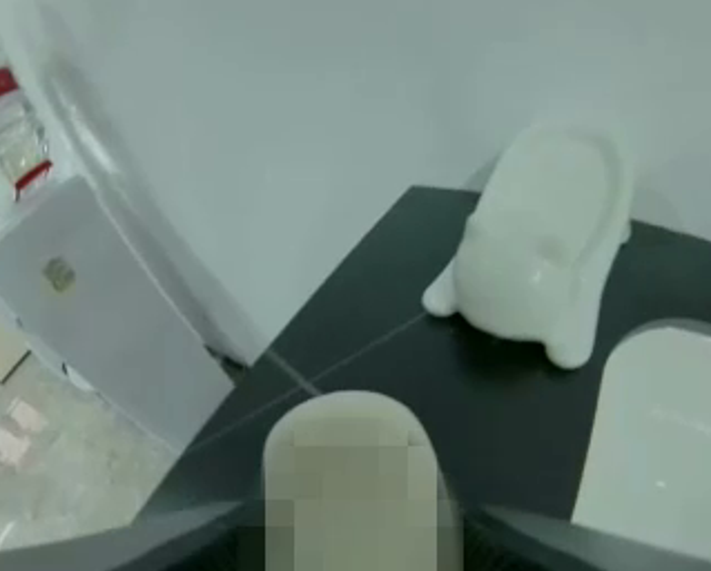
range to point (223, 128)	39.1 cm
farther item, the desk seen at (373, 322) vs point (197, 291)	Point (197, 291)
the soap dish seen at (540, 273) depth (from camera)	13.8 cm
